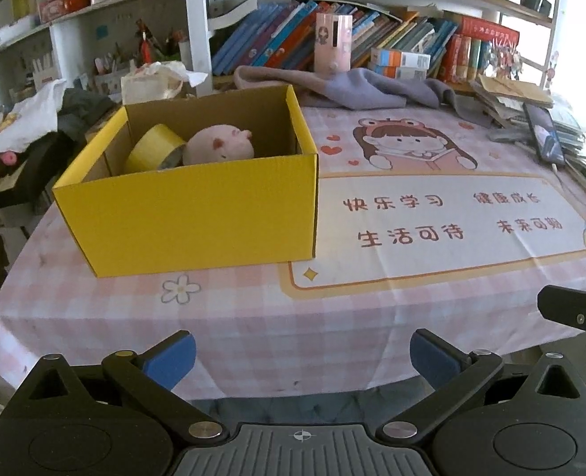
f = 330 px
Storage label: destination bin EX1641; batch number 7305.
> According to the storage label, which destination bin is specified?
Bin EX1641
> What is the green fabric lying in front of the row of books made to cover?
The fabric lying in front of the books is greyish purple, not green, and what it is made to cover cannot be determined from the photo.
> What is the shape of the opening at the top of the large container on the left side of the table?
Roughly rectangular
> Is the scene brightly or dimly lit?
Brightly
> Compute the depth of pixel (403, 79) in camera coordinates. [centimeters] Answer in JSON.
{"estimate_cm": 66.4}
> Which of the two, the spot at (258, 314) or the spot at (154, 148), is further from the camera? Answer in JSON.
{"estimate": "spot at (154, 148)"}
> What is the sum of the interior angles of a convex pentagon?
The interior angles of a convex pentagon sum to 540 degrees.
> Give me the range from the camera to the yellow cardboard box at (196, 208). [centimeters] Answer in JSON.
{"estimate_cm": 26.8}
